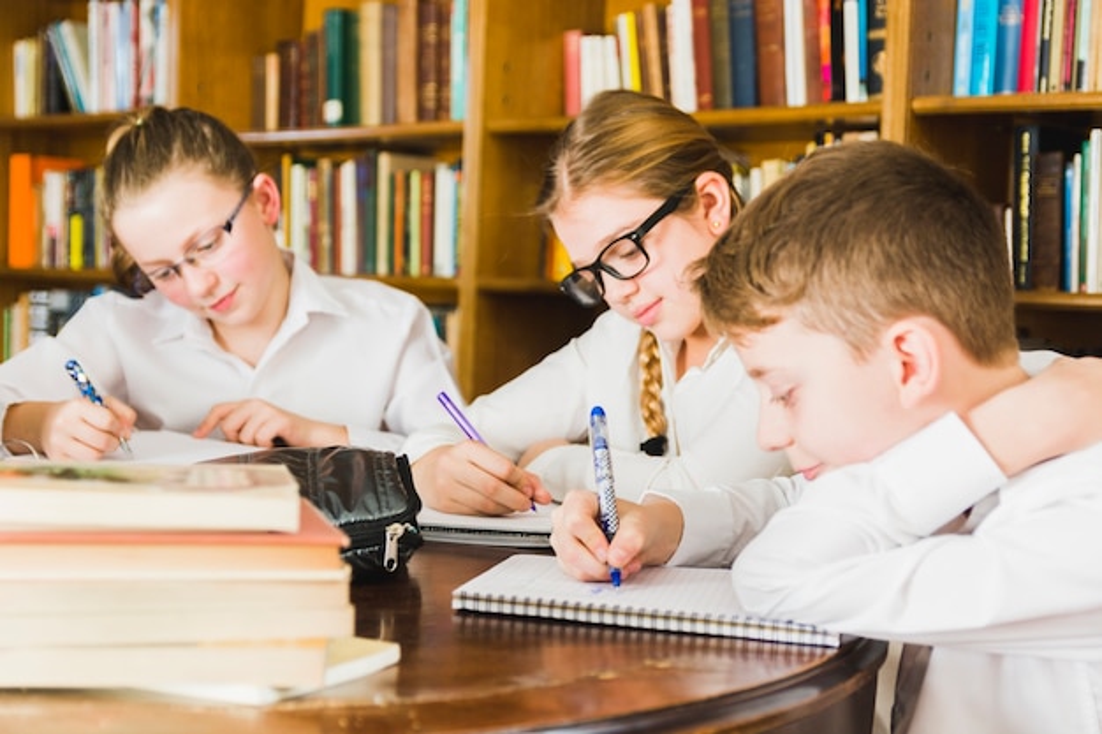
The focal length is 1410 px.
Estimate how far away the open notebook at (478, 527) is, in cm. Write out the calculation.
Opposite edges: (419, 528), (551, 525)
Real size ≈ 14.0 cm
Apparent size = sqrt((551 - 419)^2 + (528 - 525)^2) = 132 px
Depth = focal length * real size / apparent size = 1410 * 14.0 / 132 = 149.5 cm
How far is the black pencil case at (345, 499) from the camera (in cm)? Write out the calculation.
Opposite edges: (250, 453), (397, 573)
Real size ≈ 16.9 cm
Apparent size = sqrt((397 - 250)^2 + (573 - 453)^2) = 190 px
Depth = focal length * real size / apparent size = 1410 * 16.9 / 190 = 125.4 cm
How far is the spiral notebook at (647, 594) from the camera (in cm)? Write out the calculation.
Opposite edges: (451, 599), (840, 636)
Real size ≈ 30.9 cm
Apparent size = sqrt((840 - 451)^2 + (636 - 599)^2) = 391 px
Depth = focal length * real size / apparent size = 1410 * 30.9 / 391 = 111.4 cm
